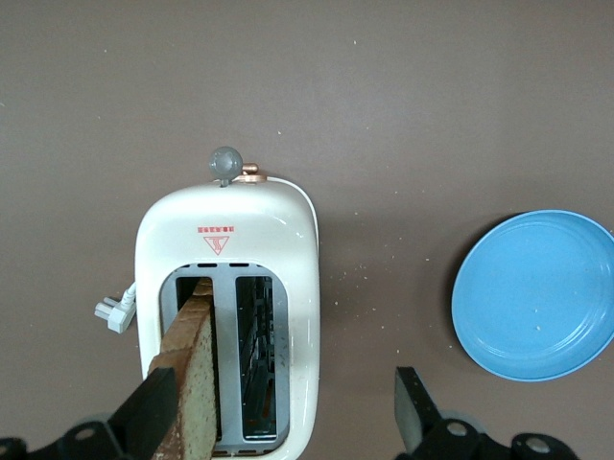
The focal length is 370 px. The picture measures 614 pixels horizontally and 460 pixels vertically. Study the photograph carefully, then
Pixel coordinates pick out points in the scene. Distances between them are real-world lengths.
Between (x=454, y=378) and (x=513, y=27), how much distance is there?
39.5 centimetres

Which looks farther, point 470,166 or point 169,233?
point 470,166

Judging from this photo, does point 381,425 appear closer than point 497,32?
No

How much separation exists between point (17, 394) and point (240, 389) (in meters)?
0.350

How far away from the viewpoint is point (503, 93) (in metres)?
0.390

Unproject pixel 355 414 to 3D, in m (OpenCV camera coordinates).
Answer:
(0.055, 0.221, 0.453)

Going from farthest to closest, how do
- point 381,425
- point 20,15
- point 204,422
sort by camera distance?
point 381,425 > point 20,15 > point 204,422

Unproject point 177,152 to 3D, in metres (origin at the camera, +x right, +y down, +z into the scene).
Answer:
(-0.142, -0.087, 0.395)

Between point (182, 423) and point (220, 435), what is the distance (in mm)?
96

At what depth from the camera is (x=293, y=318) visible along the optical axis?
26.0 cm

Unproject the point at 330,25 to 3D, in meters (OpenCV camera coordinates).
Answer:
(0.021, -0.213, 0.376)

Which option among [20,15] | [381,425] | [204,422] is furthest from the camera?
[381,425]

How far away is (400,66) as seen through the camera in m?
0.384

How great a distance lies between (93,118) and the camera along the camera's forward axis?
0.388 m

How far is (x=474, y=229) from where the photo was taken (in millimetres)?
415

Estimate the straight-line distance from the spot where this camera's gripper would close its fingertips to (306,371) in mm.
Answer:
111

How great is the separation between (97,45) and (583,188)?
54.1 centimetres

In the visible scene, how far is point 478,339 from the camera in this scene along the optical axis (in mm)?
429

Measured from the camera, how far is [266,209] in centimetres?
24.9

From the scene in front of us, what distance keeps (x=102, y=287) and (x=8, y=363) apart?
0.151 metres

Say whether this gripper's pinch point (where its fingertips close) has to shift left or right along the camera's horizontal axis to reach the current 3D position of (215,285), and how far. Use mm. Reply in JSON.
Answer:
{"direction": "left", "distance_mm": 56}

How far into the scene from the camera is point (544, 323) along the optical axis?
1.412 feet

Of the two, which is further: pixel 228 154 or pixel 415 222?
pixel 415 222

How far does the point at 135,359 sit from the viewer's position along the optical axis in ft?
1.428

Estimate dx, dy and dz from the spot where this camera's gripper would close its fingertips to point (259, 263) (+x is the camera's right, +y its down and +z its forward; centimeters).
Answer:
(-2.4, -4.3, 8.8)

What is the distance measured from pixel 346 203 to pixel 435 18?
0.684 feet

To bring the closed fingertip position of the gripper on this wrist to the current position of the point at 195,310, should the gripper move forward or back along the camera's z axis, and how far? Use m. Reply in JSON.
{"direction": "forward", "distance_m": 0.088}
